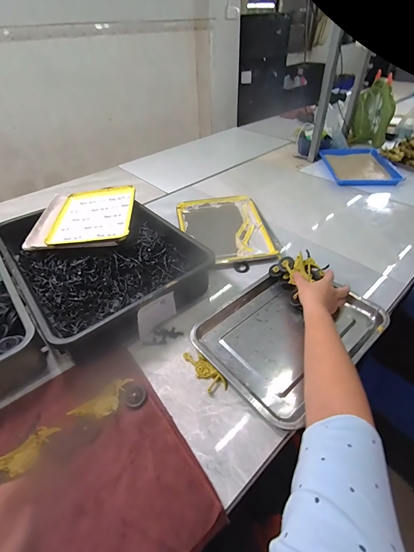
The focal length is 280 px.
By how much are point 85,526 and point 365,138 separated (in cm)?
172.9

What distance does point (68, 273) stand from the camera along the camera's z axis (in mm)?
667

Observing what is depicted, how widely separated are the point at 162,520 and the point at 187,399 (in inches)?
6.40

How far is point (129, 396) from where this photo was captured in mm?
468

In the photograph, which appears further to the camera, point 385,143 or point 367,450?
point 385,143

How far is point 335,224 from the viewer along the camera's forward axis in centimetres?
98.8

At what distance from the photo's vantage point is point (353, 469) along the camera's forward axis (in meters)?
0.27

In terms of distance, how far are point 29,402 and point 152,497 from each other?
0.899 ft

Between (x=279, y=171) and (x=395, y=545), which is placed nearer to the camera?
(x=395, y=545)

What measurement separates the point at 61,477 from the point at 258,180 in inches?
44.13

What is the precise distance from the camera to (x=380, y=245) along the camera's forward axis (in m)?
0.88

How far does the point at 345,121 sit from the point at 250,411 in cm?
150.4

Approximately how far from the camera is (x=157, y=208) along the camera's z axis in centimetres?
98.7

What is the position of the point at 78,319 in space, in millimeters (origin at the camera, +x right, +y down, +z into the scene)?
(-272, 91, 589)

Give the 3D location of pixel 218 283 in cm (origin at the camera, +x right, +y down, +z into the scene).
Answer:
(2.9, 1.8, 69.6)

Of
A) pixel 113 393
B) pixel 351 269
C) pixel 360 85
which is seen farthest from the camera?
pixel 360 85

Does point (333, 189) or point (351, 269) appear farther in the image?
point (333, 189)

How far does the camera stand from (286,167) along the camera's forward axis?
1.25 meters

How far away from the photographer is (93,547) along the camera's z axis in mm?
331

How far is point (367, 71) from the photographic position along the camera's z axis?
1.29 meters

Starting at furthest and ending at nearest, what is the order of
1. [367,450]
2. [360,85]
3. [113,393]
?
[360,85], [113,393], [367,450]

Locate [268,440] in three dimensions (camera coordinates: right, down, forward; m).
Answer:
(0.095, 0.253, 0.429)

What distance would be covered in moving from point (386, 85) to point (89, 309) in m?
1.58
